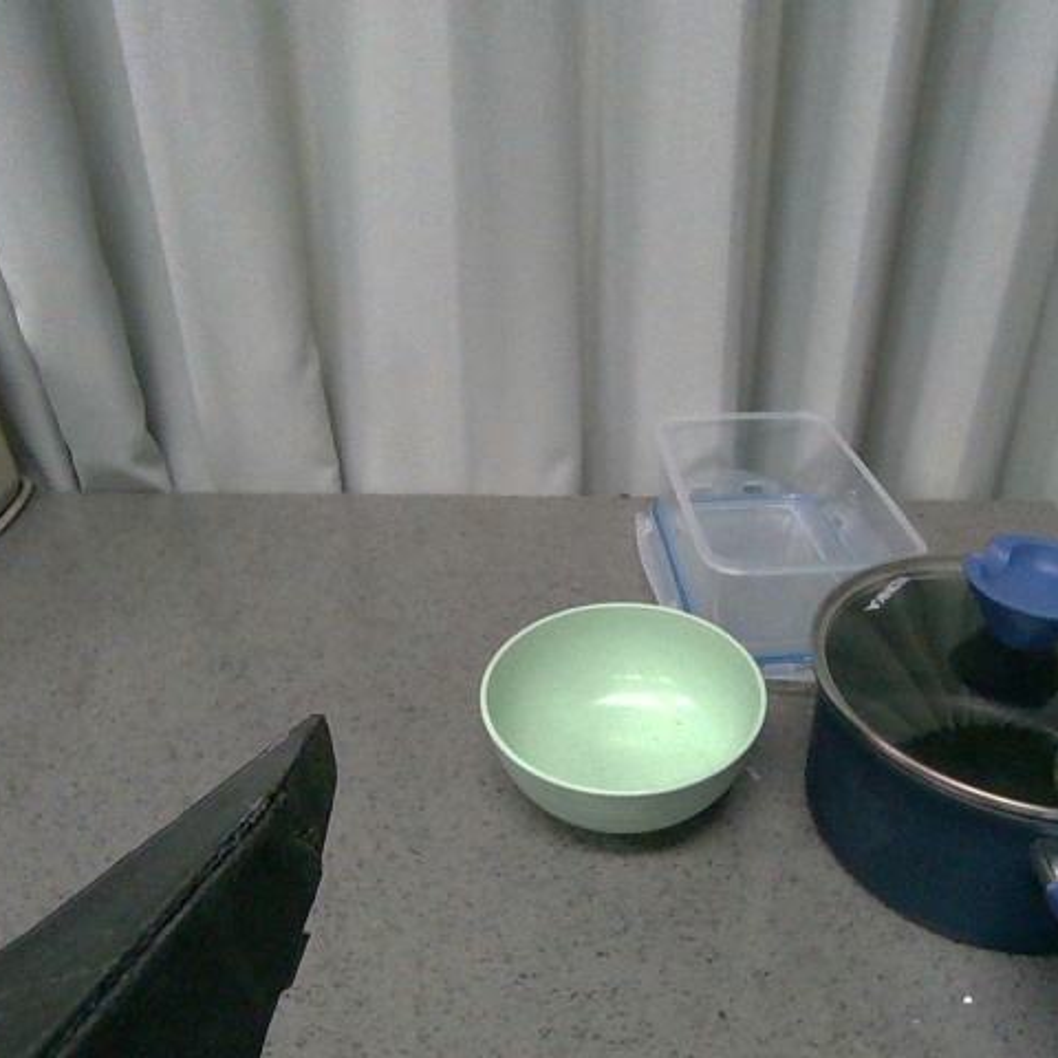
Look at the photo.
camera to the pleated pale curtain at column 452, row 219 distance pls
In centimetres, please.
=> 59.4 cm
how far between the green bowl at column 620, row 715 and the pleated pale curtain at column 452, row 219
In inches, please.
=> 13.9 in
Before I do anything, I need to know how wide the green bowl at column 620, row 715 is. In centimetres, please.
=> 13.3 cm
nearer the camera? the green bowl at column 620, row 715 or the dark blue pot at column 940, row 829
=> The dark blue pot
